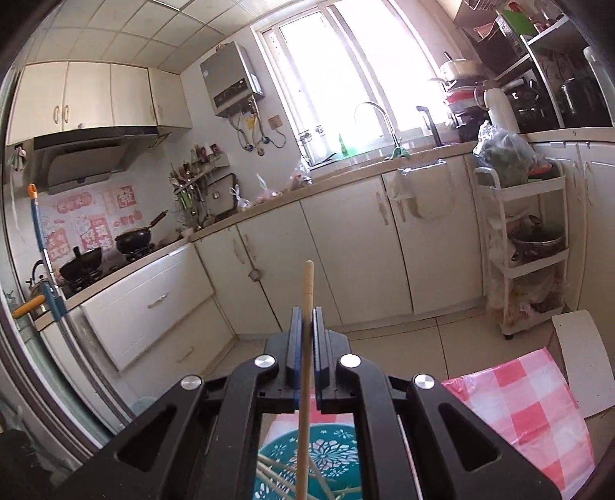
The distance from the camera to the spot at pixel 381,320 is 111.3 centimeters.
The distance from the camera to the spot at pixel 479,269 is 85.7 centimeters.
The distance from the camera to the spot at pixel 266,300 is 127.4 centimeters.
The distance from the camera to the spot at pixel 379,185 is 88.7 centimeters.
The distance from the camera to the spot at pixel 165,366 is 92.4 centimeters.
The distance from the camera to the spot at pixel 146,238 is 119.8 centimeters.
